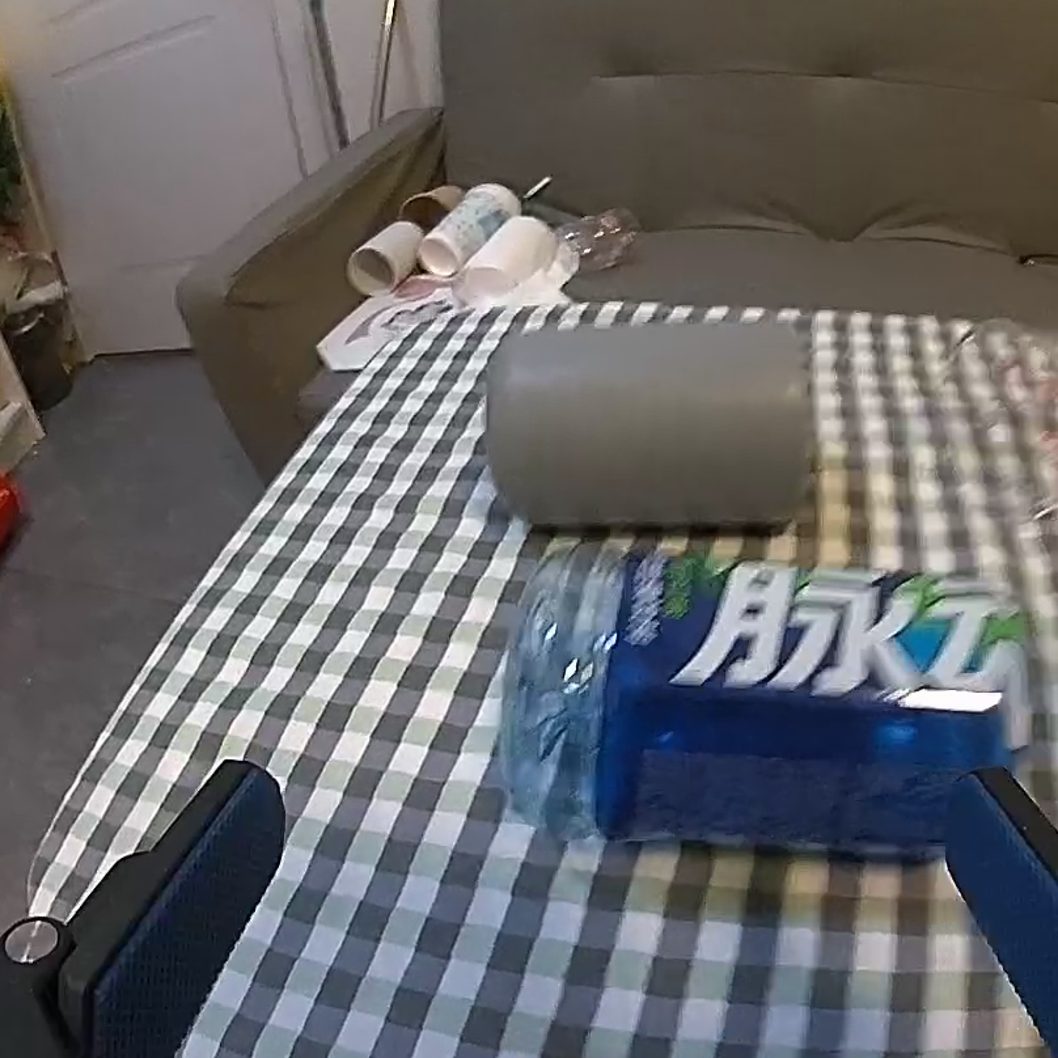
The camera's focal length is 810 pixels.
Question: Suppose a leash fixed at the camera lets a toy go as far as the grey cylinder at (609, 422) at most. Could the toy get to the blue bottle at (710, 699)?
A) yes
B) no
Answer: A

Question: If the blue bottle at (710, 699) slid sideways at a constant speed, which way, left or right, would get it out of the photo later?
A) right
B) left
Answer: B

